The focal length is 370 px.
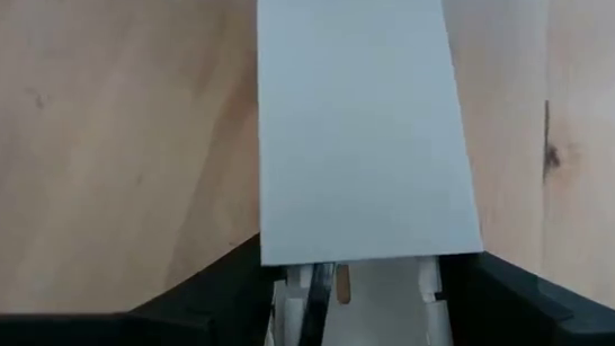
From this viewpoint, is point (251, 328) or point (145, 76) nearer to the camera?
point (251, 328)

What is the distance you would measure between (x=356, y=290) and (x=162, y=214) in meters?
0.067

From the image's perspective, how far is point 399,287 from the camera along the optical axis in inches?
3.82

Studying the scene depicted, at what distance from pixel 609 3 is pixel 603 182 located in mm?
96

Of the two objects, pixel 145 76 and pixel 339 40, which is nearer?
pixel 339 40

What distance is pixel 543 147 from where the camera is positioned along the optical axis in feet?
0.490

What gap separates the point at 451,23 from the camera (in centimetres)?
16.1

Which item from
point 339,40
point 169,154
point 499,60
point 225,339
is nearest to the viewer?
point 225,339

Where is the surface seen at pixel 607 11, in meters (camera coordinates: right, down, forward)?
(0.146, -0.078, 0.178)

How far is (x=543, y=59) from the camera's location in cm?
16.3

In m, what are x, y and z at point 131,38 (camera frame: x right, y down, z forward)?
(-0.067, -0.050, 0.138)

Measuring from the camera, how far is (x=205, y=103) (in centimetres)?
13.4

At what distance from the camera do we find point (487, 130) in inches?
5.83

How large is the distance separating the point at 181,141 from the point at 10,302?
0.070m

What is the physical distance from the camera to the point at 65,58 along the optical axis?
0.132 m

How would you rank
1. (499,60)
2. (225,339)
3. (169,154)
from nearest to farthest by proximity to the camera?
(225,339), (169,154), (499,60)

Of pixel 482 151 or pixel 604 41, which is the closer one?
pixel 482 151

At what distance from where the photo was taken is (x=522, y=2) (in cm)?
17.1

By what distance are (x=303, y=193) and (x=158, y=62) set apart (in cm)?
9.4

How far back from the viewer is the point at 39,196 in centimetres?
11.7

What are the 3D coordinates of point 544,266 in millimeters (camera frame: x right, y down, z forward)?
(89, 35, 134)

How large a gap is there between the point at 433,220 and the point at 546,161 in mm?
103
